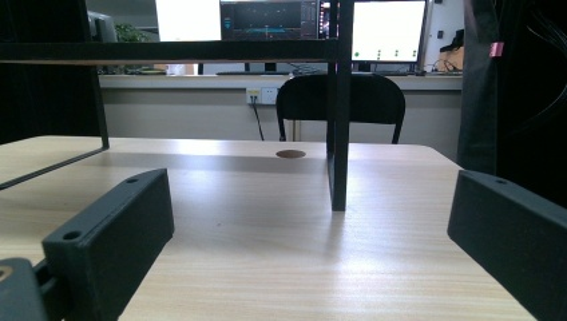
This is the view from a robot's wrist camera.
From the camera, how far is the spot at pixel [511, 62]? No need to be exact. 112 cm.
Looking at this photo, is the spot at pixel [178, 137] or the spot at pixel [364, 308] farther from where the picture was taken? The spot at pixel [178, 137].
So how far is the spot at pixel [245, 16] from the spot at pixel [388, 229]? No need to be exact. 181 cm.
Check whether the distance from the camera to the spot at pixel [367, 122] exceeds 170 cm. No.
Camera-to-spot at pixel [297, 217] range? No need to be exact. 31 cm.
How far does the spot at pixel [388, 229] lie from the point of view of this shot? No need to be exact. 28 cm.
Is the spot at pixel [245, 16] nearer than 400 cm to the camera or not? Yes.
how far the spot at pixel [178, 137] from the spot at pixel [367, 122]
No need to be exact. 112 cm.
